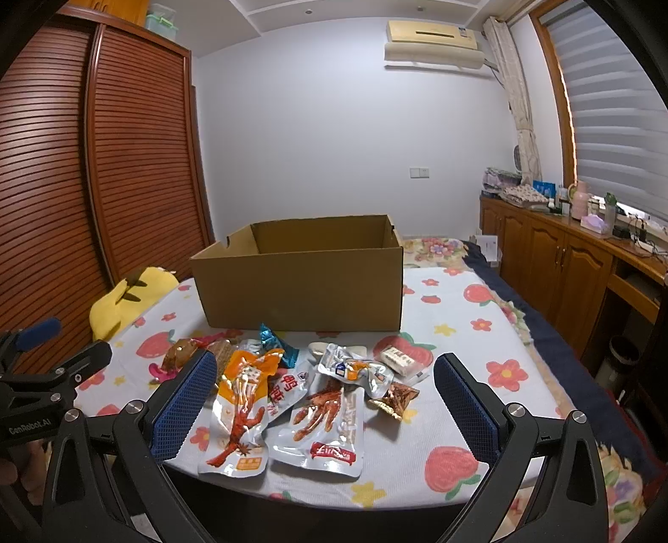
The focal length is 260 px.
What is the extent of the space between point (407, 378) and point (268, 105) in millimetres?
2400

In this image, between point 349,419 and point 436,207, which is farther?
point 436,207

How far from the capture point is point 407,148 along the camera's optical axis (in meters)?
2.006

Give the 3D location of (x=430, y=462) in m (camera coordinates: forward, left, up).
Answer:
(0.167, -0.084, -0.161)

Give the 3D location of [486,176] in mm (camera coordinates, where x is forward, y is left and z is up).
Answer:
(1920, -1357, 842)

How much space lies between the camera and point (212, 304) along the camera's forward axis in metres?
0.376

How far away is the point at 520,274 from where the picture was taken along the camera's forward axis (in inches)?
59.91

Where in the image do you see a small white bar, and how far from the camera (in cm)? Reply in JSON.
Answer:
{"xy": [398, 358], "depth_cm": 28.4}

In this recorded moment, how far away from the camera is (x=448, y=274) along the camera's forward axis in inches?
20.43

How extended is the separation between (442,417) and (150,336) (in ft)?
1.519

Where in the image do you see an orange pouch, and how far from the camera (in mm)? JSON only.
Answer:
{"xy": [243, 403], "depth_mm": 227}

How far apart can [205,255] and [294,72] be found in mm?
2232

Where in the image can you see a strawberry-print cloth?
(517, 399)

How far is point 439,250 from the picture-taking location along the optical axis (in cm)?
141.2

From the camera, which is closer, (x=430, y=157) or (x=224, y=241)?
(x=430, y=157)

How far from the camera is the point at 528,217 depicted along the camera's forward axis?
4.455ft

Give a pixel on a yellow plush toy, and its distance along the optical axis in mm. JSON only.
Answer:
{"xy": [124, 301], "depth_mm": 654}

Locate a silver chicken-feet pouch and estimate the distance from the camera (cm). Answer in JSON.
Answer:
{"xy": [324, 425], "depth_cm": 20.3}

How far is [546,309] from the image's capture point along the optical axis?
1.200 meters

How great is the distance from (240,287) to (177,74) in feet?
4.705

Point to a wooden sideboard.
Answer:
(565, 259)

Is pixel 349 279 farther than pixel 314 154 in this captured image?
No

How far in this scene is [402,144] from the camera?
6.564 feet
